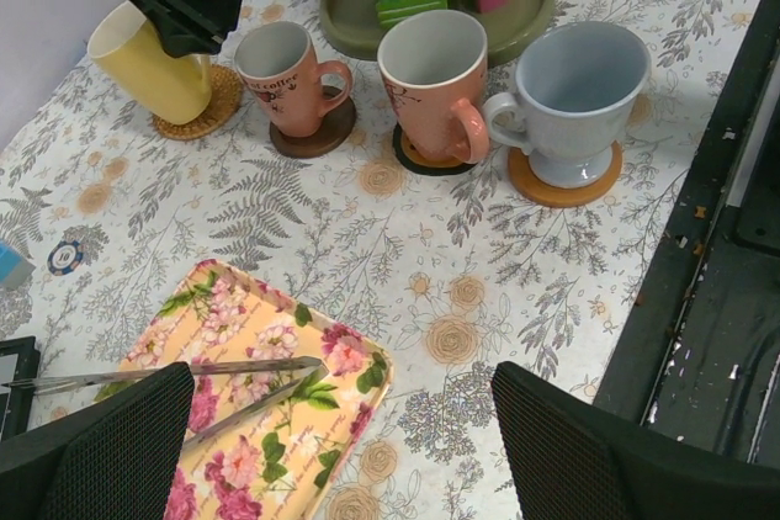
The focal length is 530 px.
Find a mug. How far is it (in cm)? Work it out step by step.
Pixel: (583, 67)
Edges: (520, 56), (622, 133)
Span in the image = sqrt((622 - 520)^2 + (133 - 56)^2) = 128 px
Physical span: about 9.1 cm
Distance from the camera = focal length * physical span / span in the image = 530 * 9.1 / 128 = 37.7 cm
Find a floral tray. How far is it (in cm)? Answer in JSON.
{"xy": [250, 483], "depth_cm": 39.4}
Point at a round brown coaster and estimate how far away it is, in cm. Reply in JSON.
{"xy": [224, 104], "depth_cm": 56.9}
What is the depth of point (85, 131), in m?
0.62
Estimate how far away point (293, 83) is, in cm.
45.1
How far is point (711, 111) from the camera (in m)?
0.44
